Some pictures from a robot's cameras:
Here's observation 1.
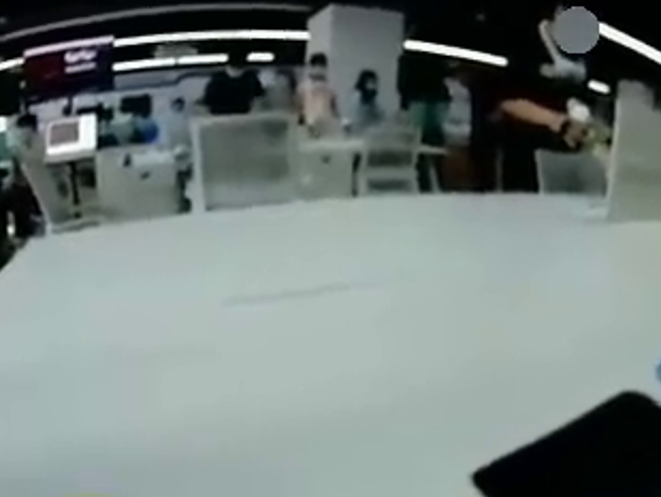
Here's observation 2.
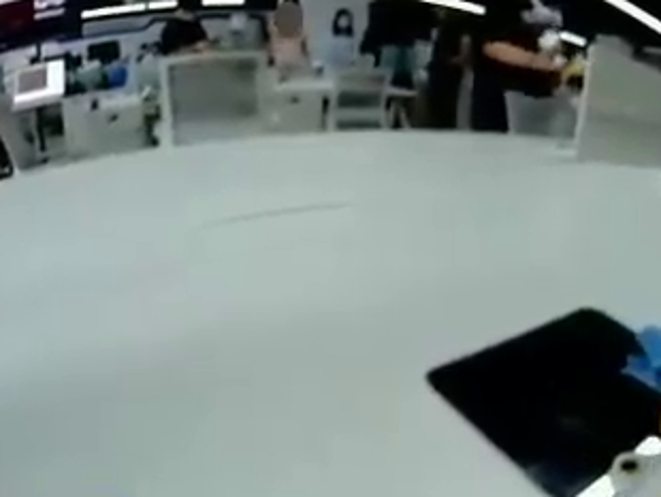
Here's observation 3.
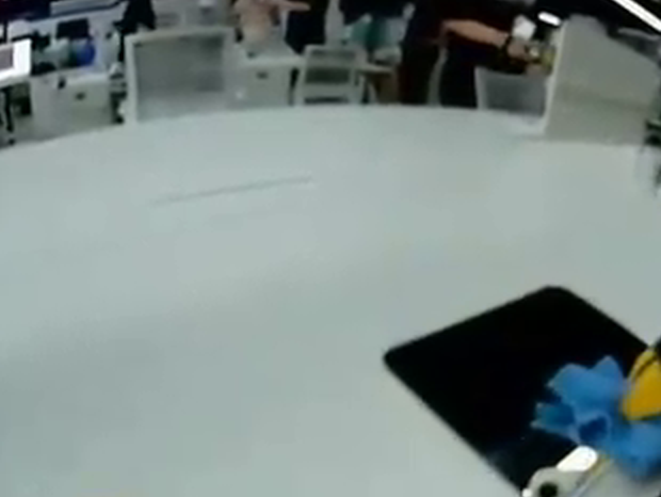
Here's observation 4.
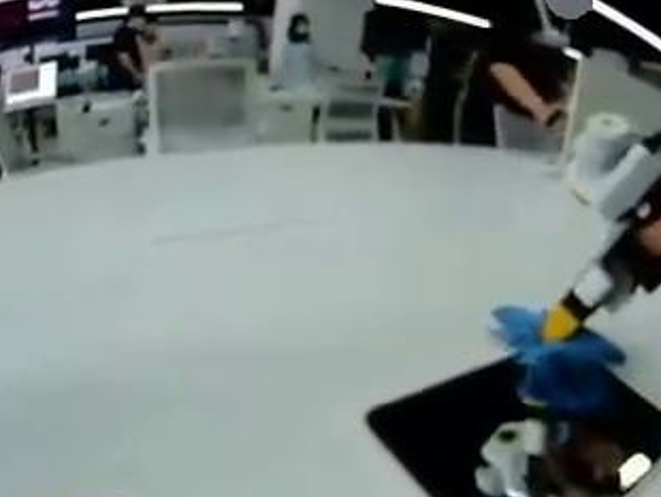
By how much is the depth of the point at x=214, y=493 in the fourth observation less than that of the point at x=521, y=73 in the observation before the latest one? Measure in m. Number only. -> 1.42
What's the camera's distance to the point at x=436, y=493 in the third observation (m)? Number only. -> 0.21
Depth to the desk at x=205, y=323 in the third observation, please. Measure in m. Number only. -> 0.34
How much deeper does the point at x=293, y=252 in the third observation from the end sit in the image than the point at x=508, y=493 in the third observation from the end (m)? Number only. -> 0.30
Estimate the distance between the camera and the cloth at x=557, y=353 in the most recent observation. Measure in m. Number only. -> 0.33
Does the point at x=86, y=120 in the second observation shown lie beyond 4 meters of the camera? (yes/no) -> No.
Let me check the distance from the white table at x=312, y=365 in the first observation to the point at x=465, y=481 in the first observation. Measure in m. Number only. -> 0.21
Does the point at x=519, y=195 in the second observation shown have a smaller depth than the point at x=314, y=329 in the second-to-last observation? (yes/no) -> No.
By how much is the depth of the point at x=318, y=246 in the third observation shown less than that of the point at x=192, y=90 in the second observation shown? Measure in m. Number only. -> 1.35
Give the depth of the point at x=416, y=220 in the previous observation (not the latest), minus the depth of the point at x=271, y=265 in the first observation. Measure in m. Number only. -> -0.20
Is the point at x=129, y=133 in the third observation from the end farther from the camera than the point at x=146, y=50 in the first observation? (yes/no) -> No.
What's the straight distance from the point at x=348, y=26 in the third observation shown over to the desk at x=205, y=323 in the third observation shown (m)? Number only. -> 3.80
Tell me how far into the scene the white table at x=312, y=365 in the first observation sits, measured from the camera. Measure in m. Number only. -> 0.45
